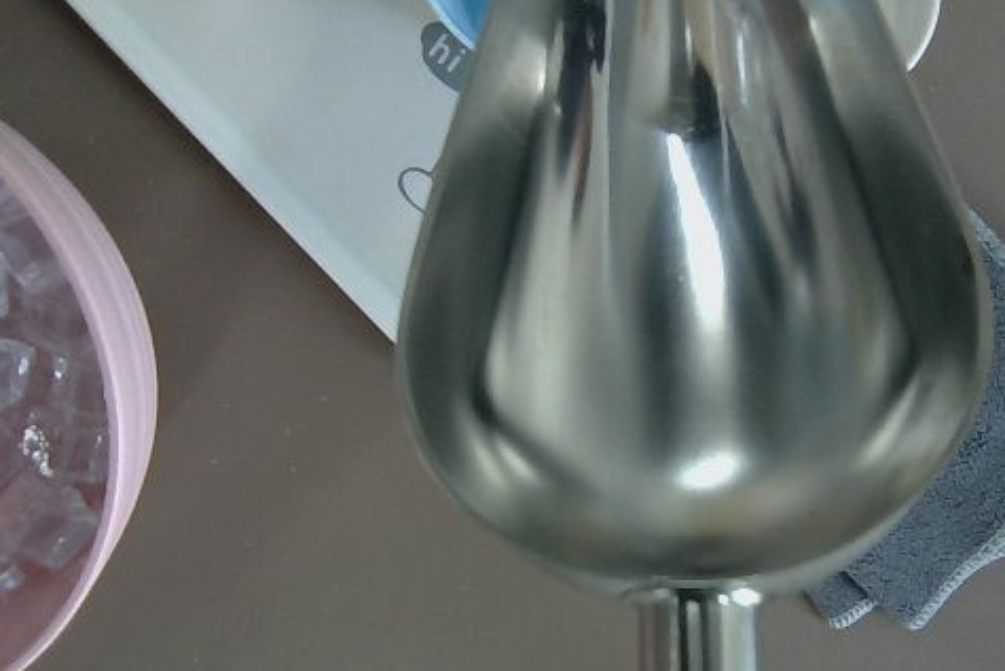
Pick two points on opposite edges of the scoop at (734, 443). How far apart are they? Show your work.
Physical size ≈ 7.4 cm
Endpoints: (434, 473), (971, 420)
Apparent size = √((971 - 434)² + (473 - 420)²) = 540 px
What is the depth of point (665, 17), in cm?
12.4
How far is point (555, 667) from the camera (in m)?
0.384
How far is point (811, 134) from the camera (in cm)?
12.7
